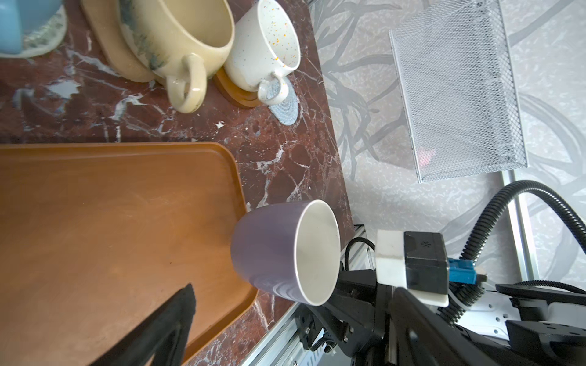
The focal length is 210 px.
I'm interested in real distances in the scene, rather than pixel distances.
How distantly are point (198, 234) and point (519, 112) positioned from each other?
56.3 centimetres

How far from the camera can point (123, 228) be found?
20.0cm

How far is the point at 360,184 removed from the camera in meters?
0.685

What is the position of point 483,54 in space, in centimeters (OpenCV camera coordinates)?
(41.8, -26.1, 44.8)

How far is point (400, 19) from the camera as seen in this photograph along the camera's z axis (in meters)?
0.553

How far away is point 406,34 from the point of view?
0.530m

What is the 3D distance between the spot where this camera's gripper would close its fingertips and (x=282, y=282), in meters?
0.081

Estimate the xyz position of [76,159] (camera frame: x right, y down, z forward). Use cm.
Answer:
(-19.1, -1.8, 18.2)

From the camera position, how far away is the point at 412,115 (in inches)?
21.32

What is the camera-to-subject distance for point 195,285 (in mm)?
244

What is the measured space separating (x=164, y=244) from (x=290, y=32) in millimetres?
327

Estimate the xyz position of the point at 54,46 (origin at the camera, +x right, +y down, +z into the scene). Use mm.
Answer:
(-207, -111, 179)

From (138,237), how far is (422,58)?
0.681m

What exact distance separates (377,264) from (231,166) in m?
0.228

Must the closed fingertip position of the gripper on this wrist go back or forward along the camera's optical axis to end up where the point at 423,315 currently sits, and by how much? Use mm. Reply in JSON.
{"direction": "back", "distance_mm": 21}

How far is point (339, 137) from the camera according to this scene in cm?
69.9

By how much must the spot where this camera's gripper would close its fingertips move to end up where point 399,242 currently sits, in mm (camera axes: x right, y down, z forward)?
(81, -9, 59)

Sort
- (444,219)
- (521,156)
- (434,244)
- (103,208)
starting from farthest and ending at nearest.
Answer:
(444,219) → (521,156) → (103,208) → (434,244)

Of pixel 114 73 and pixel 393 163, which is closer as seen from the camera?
pixel 114 73

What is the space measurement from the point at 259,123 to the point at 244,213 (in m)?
0.160

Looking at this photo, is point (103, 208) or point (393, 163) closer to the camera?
point (103, 208)

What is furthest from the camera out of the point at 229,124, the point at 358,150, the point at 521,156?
the point at 358,150

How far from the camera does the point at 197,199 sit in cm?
26.3

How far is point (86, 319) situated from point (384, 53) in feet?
2.471

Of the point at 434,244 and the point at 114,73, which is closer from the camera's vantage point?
the point at 434,244

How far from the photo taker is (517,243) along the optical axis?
0.472 meters

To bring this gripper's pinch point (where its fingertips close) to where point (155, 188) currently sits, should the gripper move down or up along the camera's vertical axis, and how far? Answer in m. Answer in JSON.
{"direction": "up", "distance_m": 0.045}
